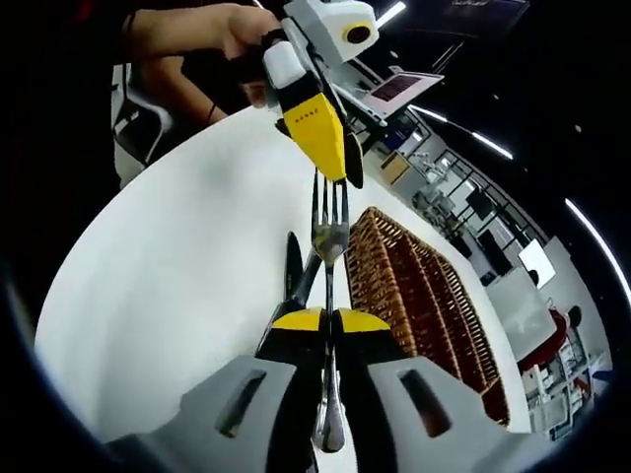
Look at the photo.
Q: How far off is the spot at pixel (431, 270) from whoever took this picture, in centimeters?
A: 30.7 cm from the camera.
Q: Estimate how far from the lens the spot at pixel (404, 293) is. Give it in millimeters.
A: Its depth is about 240 mm.
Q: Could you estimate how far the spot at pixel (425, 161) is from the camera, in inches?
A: About 199.4 in.
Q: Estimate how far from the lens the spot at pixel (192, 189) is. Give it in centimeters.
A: Somewhere near 15.7 cm.
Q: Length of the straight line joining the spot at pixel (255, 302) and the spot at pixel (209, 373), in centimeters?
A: Roughly 6.2 cm in a straight line.
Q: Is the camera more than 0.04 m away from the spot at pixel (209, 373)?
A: yes
